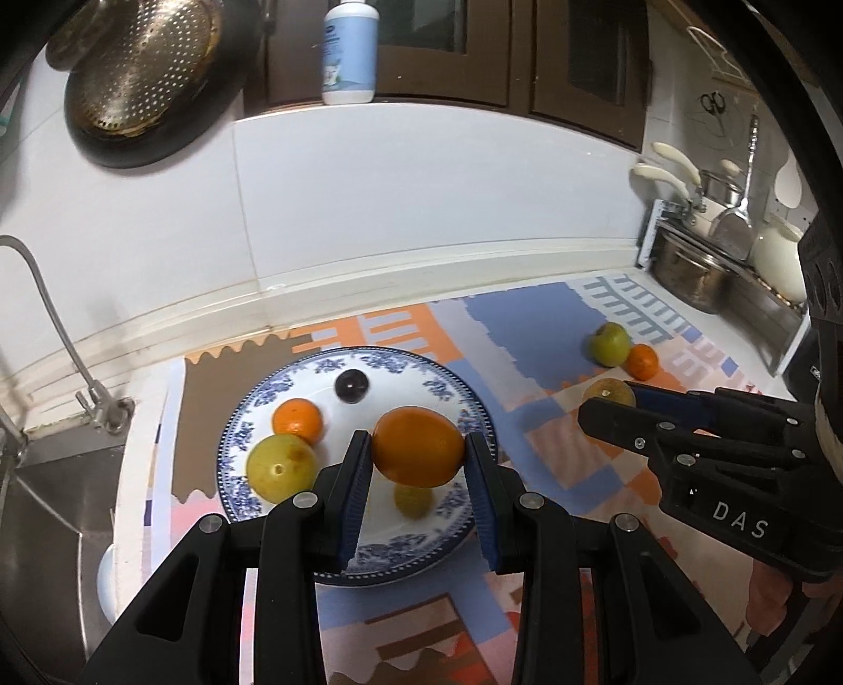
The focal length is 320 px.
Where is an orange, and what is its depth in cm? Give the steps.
Location: (419, 445)
Edges: (413, 487), (423, 406)
Apparent size = √((423 − 413)² + (487 − 406)²) = 82 px
True size ≈ 3.1 cm
Depth = focal length × true size ÷ apparent size = 320 × 3.1 ÷ 82 = 12.1 cm
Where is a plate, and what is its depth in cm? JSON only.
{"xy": [463, 405], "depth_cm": 26.2}
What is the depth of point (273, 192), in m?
0.28
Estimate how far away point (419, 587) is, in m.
0.16
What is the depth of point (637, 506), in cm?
19.2
